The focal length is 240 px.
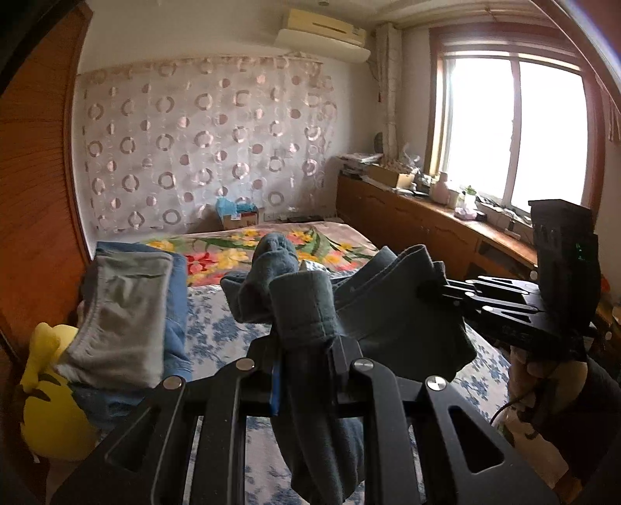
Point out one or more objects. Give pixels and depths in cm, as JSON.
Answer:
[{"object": "blue-grey pants", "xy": [373, 311], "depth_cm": 18.0}]

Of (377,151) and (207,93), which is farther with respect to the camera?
(377,151)

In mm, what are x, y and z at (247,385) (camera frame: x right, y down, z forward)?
(-19, 41, 72)

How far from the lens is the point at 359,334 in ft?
0.570

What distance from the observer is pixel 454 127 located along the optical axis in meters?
1.500

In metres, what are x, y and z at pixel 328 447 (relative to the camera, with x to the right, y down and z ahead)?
(0.010, 0.079, 0.080)

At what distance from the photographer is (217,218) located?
1958mm

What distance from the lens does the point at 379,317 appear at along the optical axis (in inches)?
7.05

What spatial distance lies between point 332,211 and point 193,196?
1.349 meters

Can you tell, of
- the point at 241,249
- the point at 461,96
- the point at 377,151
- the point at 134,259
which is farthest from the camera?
the point at 377,151

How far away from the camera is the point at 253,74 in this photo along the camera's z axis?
1.496 meters

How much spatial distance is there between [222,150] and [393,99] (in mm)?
1594

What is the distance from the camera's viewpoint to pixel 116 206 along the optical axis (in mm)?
1497

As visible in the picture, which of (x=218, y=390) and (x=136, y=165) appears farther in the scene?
(x=136, y=165)

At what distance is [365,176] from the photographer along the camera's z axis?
6.604 feet

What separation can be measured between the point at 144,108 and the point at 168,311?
6.276 ft

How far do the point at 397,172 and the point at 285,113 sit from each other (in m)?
1.059

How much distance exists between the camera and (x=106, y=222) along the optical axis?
1.504m
